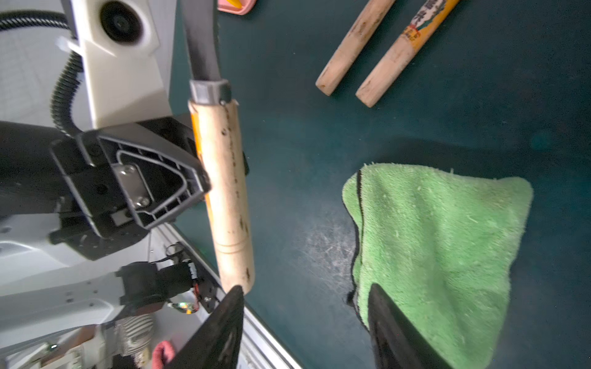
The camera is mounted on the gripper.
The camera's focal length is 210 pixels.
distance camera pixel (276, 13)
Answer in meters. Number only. 0.331
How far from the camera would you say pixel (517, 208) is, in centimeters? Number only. 14.0
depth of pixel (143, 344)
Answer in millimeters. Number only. 634
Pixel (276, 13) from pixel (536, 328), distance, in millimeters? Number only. 453
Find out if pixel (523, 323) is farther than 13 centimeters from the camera Yes.
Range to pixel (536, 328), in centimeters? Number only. 16.1
